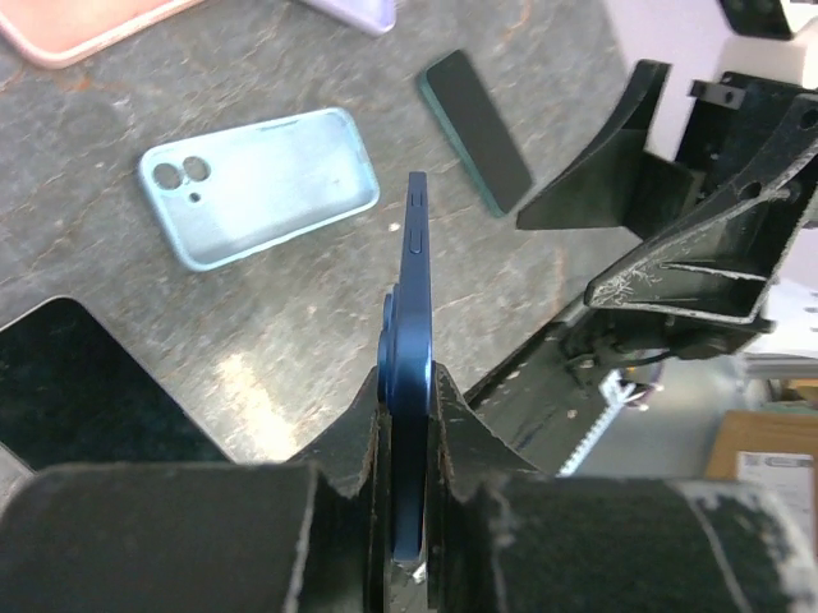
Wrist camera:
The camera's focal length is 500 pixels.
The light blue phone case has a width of 80 mm.
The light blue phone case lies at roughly 329 mm from the camera.
